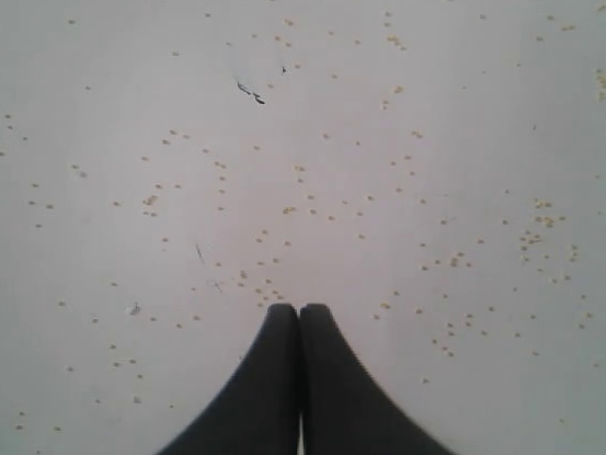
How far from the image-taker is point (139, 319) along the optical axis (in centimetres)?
22.8

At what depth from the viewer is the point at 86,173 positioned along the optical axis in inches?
8.94

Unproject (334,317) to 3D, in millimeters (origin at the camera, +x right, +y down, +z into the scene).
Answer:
(13, 37, 224)

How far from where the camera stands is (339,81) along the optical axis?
0.723ft

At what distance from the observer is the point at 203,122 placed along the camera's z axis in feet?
0.734

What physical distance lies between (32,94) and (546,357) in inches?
9.36

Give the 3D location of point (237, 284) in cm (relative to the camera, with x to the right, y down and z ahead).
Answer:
(-2.7, 2.4, 22.6)

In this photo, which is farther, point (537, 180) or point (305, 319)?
point (537, 180)

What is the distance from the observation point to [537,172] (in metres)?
0.218

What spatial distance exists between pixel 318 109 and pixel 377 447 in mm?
171

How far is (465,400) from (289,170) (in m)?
0.116

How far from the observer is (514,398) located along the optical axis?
0.222 meters

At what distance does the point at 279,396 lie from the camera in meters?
0.082

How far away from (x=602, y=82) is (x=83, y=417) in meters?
0.251

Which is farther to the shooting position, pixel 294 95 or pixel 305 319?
pixel 294 95

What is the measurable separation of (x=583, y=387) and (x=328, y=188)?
0.418ft

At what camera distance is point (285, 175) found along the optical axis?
223 millimetres

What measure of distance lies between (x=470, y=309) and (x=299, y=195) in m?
0.083

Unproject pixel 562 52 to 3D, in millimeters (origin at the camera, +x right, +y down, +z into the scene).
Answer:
(103, -70, 216)

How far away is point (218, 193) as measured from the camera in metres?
0.225
